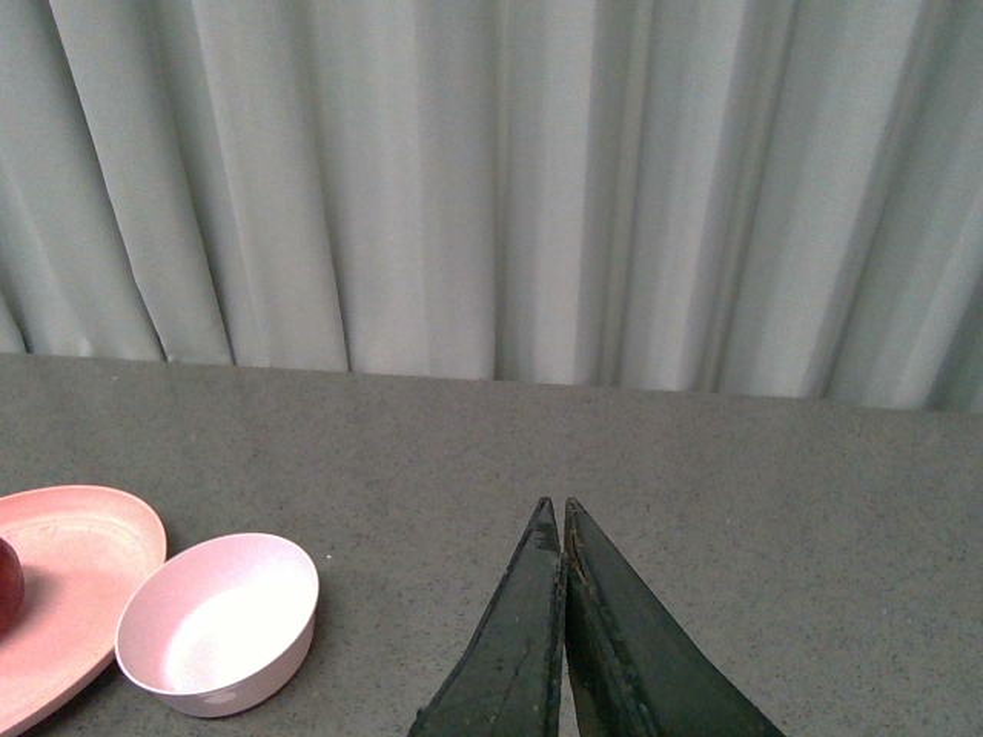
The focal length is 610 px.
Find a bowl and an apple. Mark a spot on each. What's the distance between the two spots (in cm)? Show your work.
Bowl: at (217, 630), depth ≈ 41.8 cm
Apple: at (11, 575), depth ≈ 41.4 cm
Difference across the image ≈ 14.4 cm
Depth difference = 41.8 - 41.4 = 0.4 cm
Total distance = sqrt(difference across the image^2 + depth difference^2) = sqrt(14.4^2 + 0.4^2) = 14.4 cm
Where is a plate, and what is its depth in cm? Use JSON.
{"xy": [89, 544], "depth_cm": 48.8}
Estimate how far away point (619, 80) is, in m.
0.570
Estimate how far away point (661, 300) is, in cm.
67.4
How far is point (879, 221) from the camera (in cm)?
62.7
